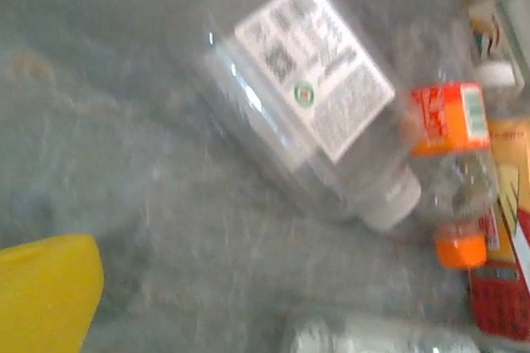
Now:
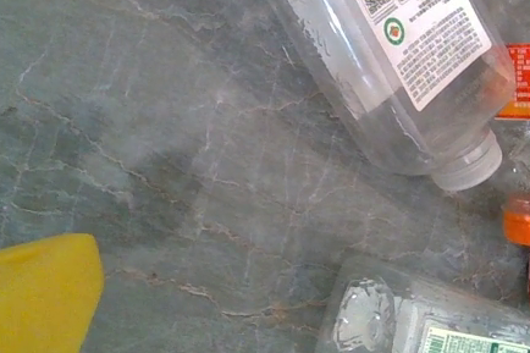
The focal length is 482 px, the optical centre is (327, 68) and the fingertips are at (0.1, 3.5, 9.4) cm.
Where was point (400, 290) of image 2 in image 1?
[337, 328]
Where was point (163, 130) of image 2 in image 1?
[104, 212]
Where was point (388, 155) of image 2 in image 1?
[315, 204]
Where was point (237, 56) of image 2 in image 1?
[168, 134]
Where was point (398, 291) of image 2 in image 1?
[336, 329]
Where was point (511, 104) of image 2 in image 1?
[423, 141]
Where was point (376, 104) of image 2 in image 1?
[295, 160]
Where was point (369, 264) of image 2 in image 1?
[313, 309]
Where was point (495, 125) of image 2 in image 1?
[410, 162]
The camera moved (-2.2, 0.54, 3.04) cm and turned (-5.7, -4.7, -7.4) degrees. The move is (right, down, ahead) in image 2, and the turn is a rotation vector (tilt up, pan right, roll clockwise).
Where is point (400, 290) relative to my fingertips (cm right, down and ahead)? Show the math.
Match in image 1: (337, 328)
Lens distortion: small
With the camera's turn undone = (337, 328) rotated by (5.7, 4.7, 7.4) degrees = (346, 271)
Parallax in x = 346 - 400 = -54 px
Pixels from centre = 346 - 327 = 19 px
Depth = (focal length * move right - pixels from centre * move ahead) / parallax = (482 * (-2.2) - 19 * 3.04) / (-54) = (-1060.4 - 57.76) / (-54) = -1118.16 / (-54) = 20.7 cm
Right of the camera = (x - centre x) * depth / focal length = (400 - 327) * 20.7 / 482 = 3.1 cm
Down from the camera = (y - centre y) * depth / focal length = (290 - 68) * 20.7 / 482 = 9.5 cm
Offset = (right, down, depth) - fingertips = (3.1, 9.5, 20.7) - (0.1, 3.5, 9.4) = (3.0, 6.0, 11.3) cm
If I closed now, would that point be between the fingertips? no
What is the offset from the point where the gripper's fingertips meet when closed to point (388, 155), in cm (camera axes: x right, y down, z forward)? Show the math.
Match in image 1: (315, 204)
Lens distortion: small
With the camera's turn undone = (315, 204) rotated by (5.7, 4.7, 7.4) degrees = (340, 154)
Parallax in x = 340 - 388 = -48 px
Pixels from centre = 340 - 327 = 13 px
Depth = (focal length * move right - pixels from centre * move ahead) / parallax = (482 * (-2.2) - 13 * 3.04) / (-48) = (-1060.4 - 39.52) / (-48) = -1099.92 / (-48) = 22.9 cm
Right of the camera = (x - centre x) * depth / focal length = (388 - 327) * 22.9 / 482 = 2.9 cm
Down from the camera = (y - centre y) * depth / focal length = (155 - 68) * 22.9 / 482 = 4.1 cm
Offset = (right, down, depth) - fingertips = (2.9, 4.1, 22.9) - (0.1, 3.5, 9.4) = (2.8, 0.6, 13.5) cm
If I closed now, would that point be between the fingertips? no
